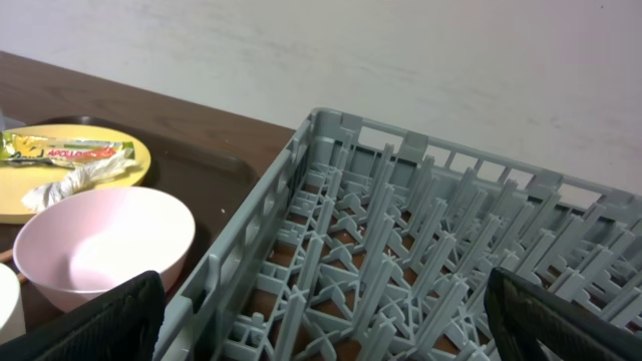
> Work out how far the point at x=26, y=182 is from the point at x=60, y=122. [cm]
About 13.4 cm.
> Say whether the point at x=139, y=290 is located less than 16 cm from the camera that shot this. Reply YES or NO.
YES
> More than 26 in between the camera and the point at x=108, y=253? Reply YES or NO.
NO
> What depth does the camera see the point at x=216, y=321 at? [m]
Roughly 0.213 m.
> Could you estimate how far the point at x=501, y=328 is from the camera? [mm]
88 mm or so.
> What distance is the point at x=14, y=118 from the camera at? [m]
Roughly 0.450 m from the viewpoint.
